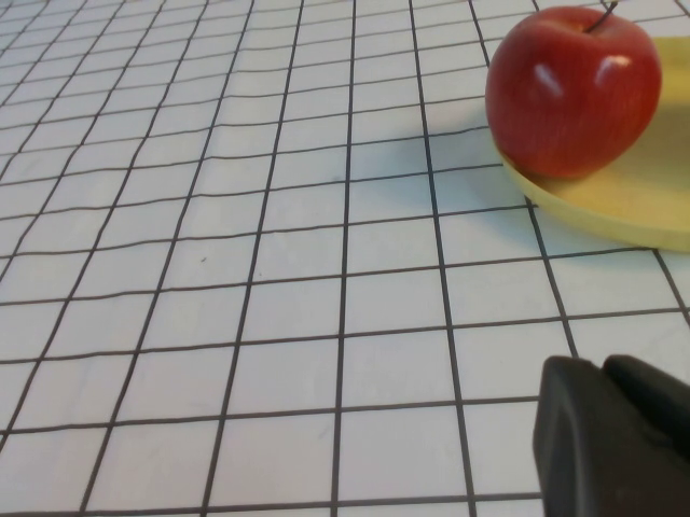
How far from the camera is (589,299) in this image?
0.283 meters

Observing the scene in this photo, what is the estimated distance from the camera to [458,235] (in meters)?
0.328

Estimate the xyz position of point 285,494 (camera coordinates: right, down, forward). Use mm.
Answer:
(-20, 84, 240)

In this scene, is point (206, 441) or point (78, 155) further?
point (78, 155)

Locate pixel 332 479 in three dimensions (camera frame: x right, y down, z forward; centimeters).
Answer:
(-0.3, 7.9, 24.1)

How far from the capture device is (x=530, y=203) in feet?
1.103

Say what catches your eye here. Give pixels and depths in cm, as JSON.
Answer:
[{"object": "yellow plate", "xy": [636, 198], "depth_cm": 32.3}]

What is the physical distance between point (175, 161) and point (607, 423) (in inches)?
14.93

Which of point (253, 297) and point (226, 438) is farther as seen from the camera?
point (253, 297)

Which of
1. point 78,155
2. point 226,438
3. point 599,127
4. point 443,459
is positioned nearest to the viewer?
point 443,459

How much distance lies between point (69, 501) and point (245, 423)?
0.236 ft

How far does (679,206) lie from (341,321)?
0.171m

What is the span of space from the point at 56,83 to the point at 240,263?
32.0cm

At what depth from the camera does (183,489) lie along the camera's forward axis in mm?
249

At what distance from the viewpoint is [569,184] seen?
1.101 ft

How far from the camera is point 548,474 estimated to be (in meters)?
0.086

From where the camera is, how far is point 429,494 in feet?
0.757

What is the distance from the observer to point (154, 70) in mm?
536
